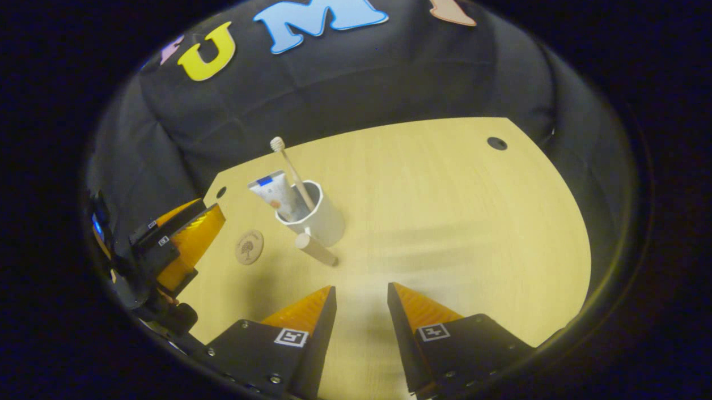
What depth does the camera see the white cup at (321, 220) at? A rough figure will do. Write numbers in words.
Twenty-six centimetres.

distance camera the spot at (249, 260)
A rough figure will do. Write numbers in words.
Thirty-three centimetres.

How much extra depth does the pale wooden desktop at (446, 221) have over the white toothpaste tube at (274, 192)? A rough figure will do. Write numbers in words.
Eight centimetres.

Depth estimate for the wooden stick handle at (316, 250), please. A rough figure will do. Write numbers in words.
Twenty-three centimetres.

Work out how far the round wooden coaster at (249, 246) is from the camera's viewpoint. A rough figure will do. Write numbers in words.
Thirty-five centimetres.

